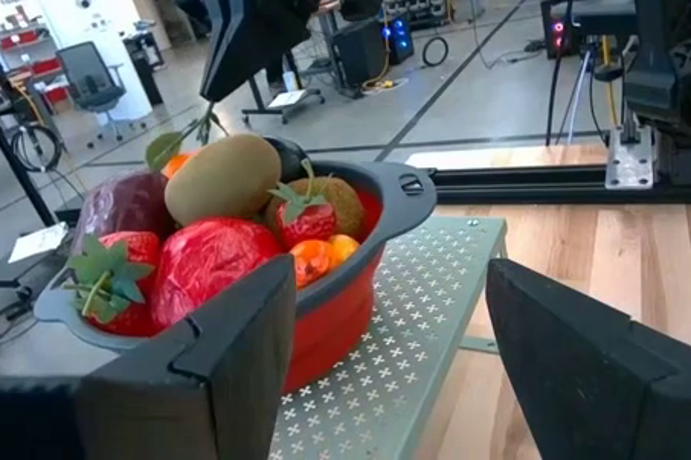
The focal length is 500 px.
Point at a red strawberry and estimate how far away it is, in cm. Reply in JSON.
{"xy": [304, 215], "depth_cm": 25.5}
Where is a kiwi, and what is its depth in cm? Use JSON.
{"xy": [218, 186], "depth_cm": 27.4}
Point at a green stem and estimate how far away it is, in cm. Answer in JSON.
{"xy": [107, 274], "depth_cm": 23.1}
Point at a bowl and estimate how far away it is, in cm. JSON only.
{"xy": [395, 188], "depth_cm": 29.4}
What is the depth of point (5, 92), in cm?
277.5
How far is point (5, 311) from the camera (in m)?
2.599
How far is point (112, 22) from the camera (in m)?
5.009
